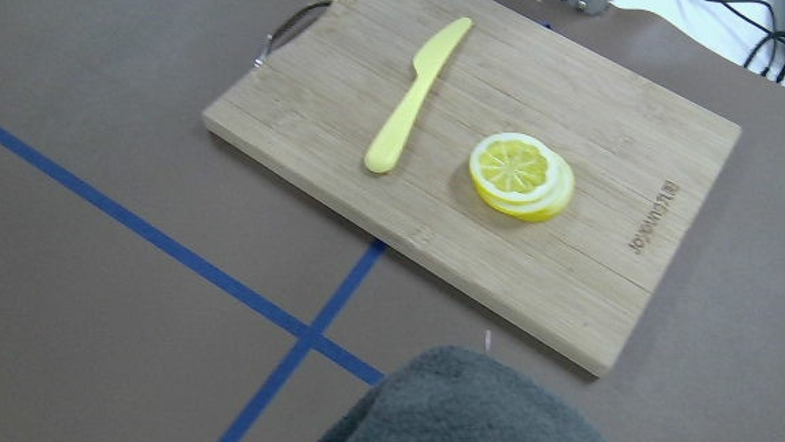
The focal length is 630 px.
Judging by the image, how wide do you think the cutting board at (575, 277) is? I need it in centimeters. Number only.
31.9
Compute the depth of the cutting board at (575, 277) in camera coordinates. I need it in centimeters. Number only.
40.9
